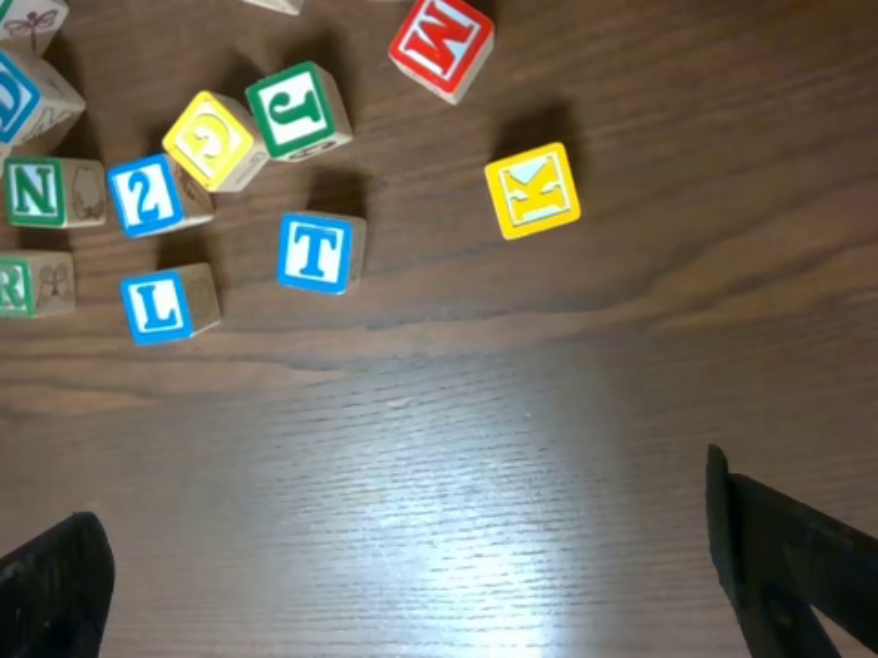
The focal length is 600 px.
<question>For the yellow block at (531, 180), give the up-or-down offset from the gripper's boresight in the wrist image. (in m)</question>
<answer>up: 0.028</answer>
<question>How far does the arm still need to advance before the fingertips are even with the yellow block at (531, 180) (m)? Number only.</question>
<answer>0.158</answer>
